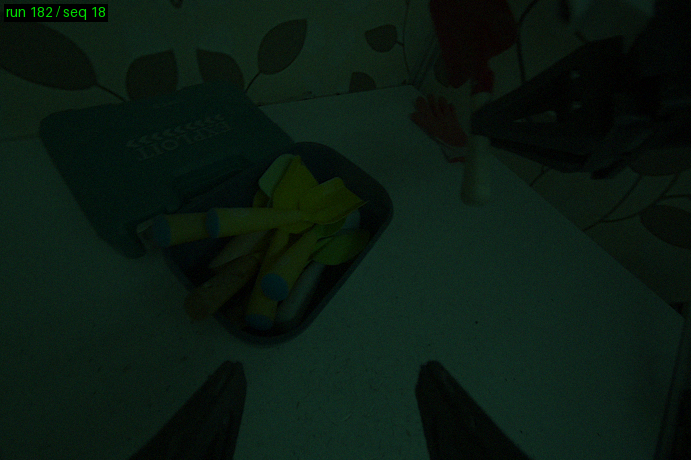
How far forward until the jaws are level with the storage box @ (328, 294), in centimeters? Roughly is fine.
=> 13
